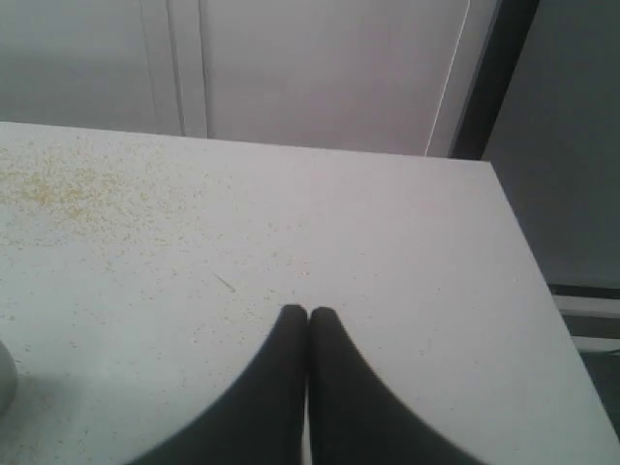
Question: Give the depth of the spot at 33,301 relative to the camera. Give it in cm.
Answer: 46.5

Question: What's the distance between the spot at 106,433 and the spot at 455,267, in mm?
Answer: 373

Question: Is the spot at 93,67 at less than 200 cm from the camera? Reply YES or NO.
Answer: YES

